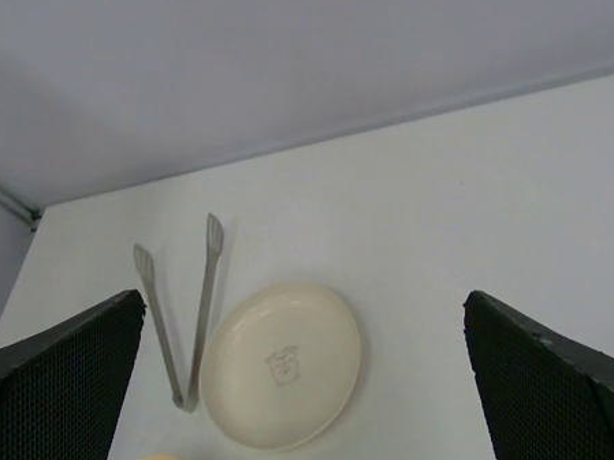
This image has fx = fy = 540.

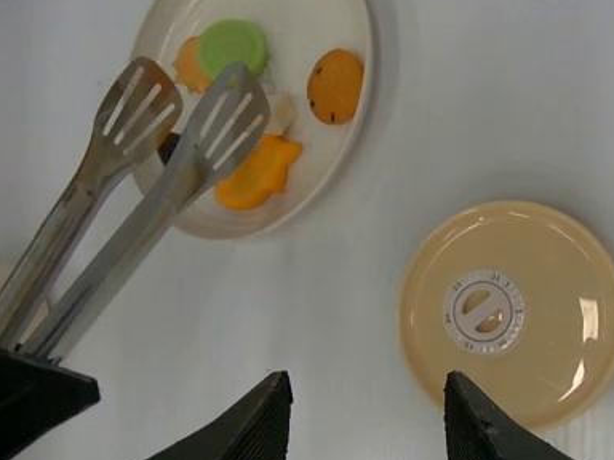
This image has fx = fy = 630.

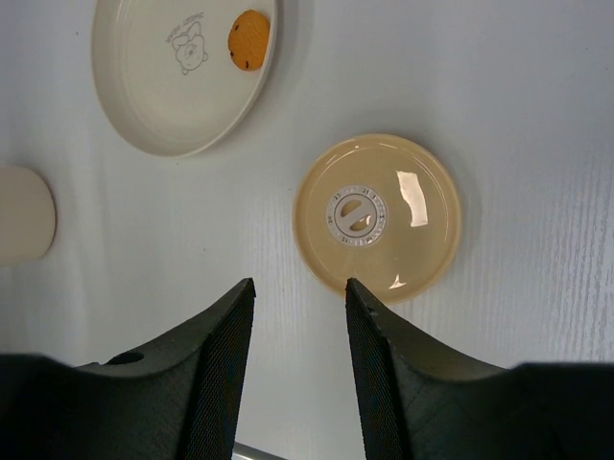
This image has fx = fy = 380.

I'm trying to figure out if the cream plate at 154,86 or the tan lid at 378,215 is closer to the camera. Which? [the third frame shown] The tan lid, by the look of it.
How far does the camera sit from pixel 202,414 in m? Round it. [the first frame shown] 0.63 meters or so.
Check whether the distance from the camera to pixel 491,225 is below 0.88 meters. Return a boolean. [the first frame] True
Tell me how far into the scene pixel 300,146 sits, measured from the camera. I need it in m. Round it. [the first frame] 0.82 meters from the camera.
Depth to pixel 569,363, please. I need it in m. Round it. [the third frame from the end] It's roughly 0.09 meters from the lens.
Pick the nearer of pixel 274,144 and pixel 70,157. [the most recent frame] Looks like pixel 274,144.
